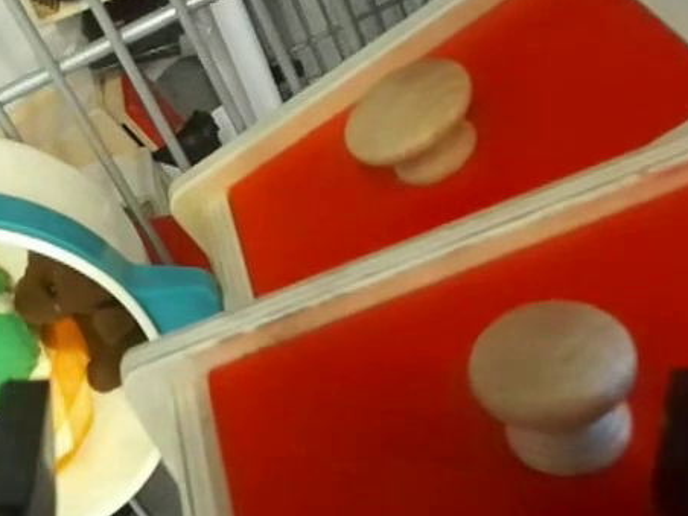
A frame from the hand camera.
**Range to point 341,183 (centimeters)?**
29.4 cm or so.

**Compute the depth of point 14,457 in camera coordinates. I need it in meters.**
Depth: 0.126 m.

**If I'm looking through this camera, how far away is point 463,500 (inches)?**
I'd estimate 7.4 in.

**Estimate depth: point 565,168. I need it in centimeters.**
About 26.0 cm from the camera.

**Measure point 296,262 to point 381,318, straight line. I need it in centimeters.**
It comes to 6.3 cm.

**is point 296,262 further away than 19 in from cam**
nope

